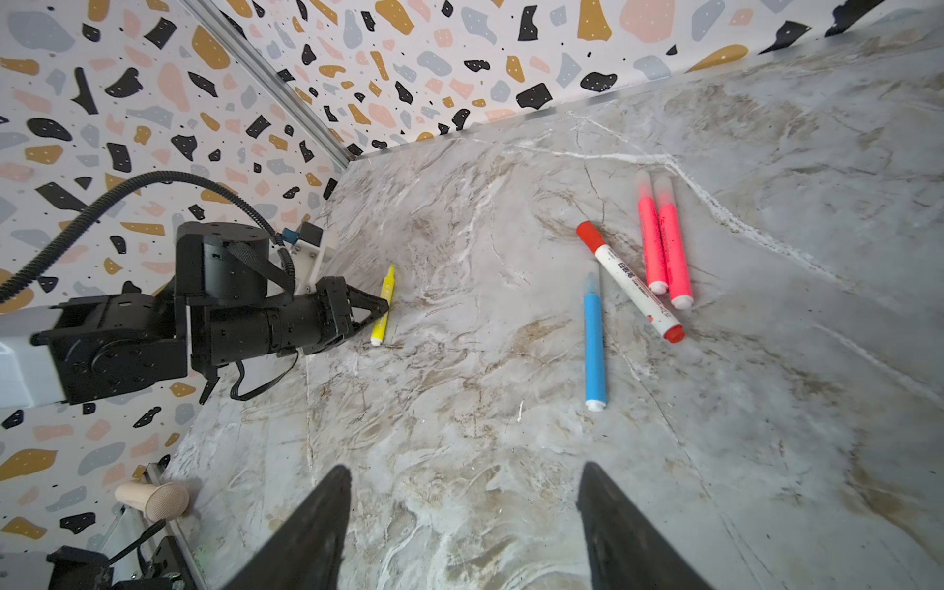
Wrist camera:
<question>Which direction and how far sideways to align the fingertips with the blue pen at [593, 346]? Reply in plain English.</question>
<answer>Something like 10.8 centimetres to the right.</answer>
<question>how far is the blue pen at [593, 346] in front of gripper along the direction its pointing
Reply in plain English.</question>
<answer>The blue pen at [593, 346] is 17.5 centimetres ahead.</answer>
